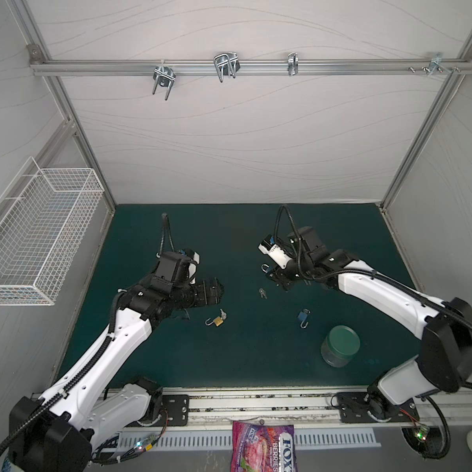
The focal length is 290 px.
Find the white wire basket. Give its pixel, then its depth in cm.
(25, 248), 69.9 cm
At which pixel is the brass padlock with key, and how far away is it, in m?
(218, 321), 0.901 m
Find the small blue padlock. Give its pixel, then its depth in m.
(303, 315), 0.923 m
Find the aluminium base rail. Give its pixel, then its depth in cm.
(304, 407), 77.1 cm
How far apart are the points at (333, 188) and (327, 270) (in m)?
0.71
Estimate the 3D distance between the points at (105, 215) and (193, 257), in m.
0.68
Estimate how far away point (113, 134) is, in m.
1.00
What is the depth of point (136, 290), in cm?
55.7
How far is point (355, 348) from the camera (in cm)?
75.6
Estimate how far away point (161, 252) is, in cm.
60.6
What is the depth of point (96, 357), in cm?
44.9
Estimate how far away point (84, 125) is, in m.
0.97
